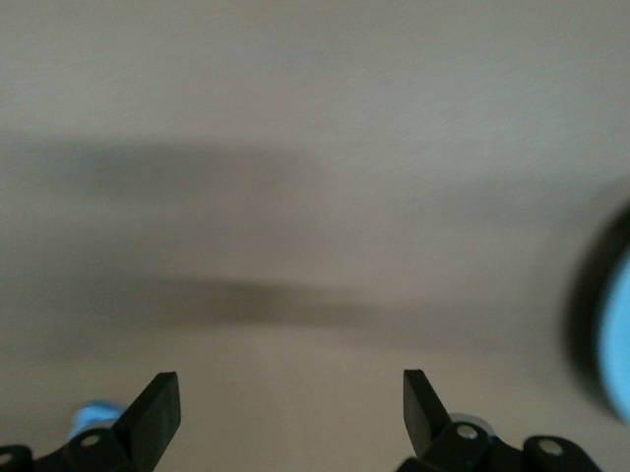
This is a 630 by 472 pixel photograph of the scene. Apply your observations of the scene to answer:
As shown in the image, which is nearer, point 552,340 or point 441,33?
point 441,33

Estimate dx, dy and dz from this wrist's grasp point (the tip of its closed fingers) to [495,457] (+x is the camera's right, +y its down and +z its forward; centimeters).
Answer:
(5.7, -0.2, -6.6)

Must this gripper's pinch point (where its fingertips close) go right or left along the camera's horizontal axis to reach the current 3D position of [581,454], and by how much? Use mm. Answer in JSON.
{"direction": "right", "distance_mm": 76}

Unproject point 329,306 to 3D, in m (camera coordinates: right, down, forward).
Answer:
(0.008, 0.045, 0.251)

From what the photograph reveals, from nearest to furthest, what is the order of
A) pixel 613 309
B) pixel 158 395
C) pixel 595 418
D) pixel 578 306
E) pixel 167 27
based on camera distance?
pixel 158 395 < pixel 167 27 < pixel 613 309 < pixel 578 306 < pixel 595 418

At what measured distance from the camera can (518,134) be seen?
0.23 metres

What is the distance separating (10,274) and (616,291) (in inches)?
14.83

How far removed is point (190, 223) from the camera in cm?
23.4

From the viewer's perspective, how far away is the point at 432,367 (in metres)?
0.26

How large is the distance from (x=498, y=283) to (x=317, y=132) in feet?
0.51

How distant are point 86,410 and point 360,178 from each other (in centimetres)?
24.1

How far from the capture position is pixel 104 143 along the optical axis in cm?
22.2

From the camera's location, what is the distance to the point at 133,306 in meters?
0.24

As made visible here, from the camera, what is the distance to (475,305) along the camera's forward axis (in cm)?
25.5

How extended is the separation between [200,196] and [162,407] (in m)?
0.13

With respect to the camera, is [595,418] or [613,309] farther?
[595,418]

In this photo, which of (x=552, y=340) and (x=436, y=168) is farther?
(x=552, y=340)

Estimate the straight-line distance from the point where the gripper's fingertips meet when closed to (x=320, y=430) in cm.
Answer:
13.4

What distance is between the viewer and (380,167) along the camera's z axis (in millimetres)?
232

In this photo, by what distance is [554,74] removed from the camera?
0.23 m

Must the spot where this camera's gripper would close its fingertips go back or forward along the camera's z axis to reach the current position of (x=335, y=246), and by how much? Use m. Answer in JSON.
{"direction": "forward", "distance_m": 0.078}

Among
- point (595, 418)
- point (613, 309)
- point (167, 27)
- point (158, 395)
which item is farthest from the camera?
point (595, 418)

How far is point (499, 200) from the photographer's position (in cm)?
24.0

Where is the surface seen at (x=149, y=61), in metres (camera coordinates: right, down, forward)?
(-0.095, -0.100, 0.213)

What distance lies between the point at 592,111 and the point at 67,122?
313 mm

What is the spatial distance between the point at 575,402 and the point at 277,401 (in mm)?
217

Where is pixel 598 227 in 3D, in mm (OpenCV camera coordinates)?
(184, -6, 247)
